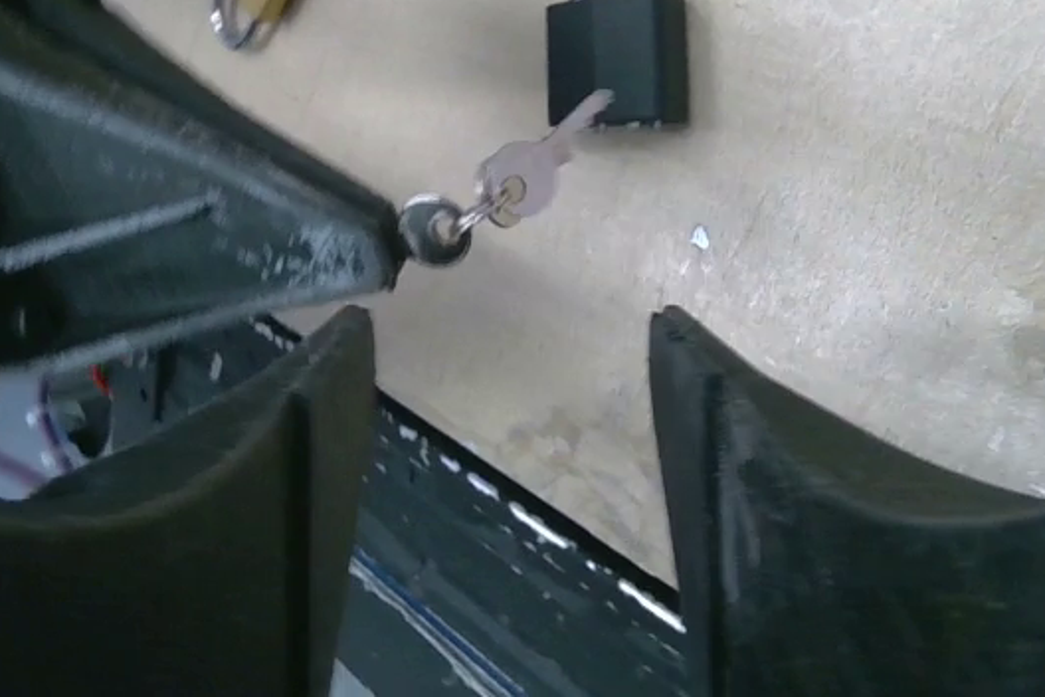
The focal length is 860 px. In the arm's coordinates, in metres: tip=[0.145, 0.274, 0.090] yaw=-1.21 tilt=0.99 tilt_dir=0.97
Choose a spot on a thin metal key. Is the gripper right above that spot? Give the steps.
Thin metal key: pixel (501, 177)
Going straight down, the gripper lands at: (737, 260)
Offset right in the image: about -0.015 m
Offset up in the image: about 0.024 m
Image right, in the arm's axes = (cos(yaw), sin(yaw)) = (cos(-1.21), sin(-1.21)) = (0.353, -0.936)
Image up, in the arm's axes = (-sin(yaw), cos(yaw)) = (0.936, 0.353)
Move = offset right * image right + offset up * image up = -0.015 * (0.353, -0.936) + 0.024 * (0.936, 0.353) = (0.017, 0.023) m
New position = tip + move = (0.145, 0.274) + (0.017, 0.023) = (0.162, 0.297) m
Length of the move = sqrt(0.017^2 + 0.023^2) = 0.029 m
Lined up (within 0.02 m)? 0.029 >= 0.02, so no
